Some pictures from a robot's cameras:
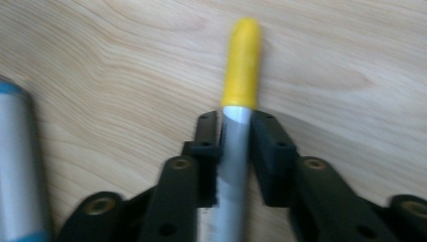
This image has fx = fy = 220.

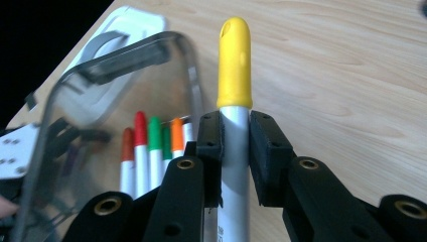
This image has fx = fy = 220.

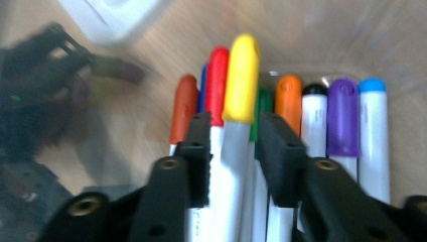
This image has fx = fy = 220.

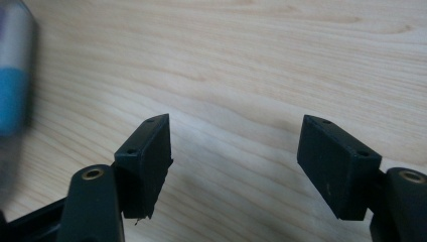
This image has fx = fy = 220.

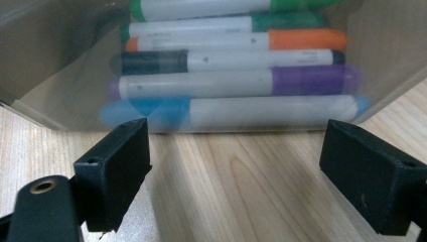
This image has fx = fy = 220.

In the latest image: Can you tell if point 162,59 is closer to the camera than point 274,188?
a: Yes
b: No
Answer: a: Yes
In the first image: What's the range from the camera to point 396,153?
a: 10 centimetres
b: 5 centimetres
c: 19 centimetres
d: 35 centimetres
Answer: a: 10 centimetres
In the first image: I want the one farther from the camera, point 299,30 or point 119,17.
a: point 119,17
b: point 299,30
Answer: a: point 119,17
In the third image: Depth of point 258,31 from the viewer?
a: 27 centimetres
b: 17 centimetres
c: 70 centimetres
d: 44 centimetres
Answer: b: 17 centimetres
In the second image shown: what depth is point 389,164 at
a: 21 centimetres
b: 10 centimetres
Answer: a: 21 centimetres
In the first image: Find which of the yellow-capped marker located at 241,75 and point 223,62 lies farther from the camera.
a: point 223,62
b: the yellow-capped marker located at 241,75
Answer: a: point 223,62
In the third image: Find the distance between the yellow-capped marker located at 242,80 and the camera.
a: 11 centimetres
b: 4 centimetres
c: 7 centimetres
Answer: a: 11 centimetres
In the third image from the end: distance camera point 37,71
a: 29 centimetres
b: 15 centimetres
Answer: b: 15 centimetres
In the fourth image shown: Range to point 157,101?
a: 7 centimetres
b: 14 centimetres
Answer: b: 14 centimetres
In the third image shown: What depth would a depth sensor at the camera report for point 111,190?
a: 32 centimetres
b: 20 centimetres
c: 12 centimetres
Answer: b: 20 centimetres
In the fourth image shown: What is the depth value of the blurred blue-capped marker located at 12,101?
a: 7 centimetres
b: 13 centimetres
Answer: b: 13 centimetres
